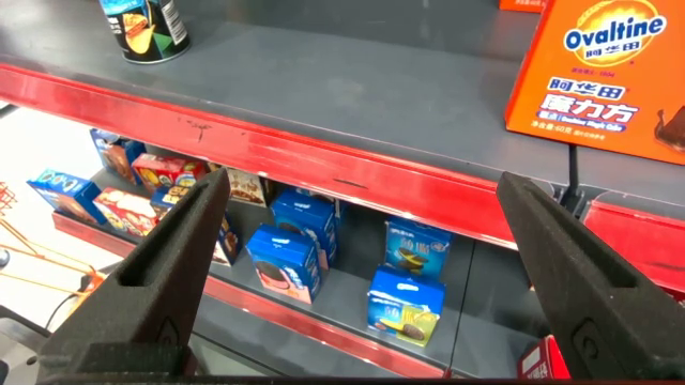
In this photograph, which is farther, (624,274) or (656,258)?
(656,258)

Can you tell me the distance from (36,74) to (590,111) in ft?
1.59

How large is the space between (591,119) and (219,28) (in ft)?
1.19

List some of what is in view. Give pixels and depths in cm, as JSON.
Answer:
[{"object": "orange box", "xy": [599, 74], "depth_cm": 19.9}]

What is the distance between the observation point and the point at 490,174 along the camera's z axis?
228 millimetres

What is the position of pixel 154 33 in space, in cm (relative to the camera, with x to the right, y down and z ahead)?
(-17.2, -14.7, 32.1)

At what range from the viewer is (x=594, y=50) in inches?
7.58

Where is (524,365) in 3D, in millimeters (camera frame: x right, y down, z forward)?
(263, 248, 497)

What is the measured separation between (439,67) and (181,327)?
0.29 meters

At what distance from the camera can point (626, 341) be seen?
2.64 inches

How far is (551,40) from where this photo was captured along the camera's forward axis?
197mm

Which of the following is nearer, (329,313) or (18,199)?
(329,313)

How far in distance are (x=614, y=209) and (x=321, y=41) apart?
0.930ft

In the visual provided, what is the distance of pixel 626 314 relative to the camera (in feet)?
0.23

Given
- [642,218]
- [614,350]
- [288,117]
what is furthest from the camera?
[288,117]

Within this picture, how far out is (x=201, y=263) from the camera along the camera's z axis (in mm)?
98

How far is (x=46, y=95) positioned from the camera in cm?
35.3

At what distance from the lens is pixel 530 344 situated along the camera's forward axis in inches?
21.12
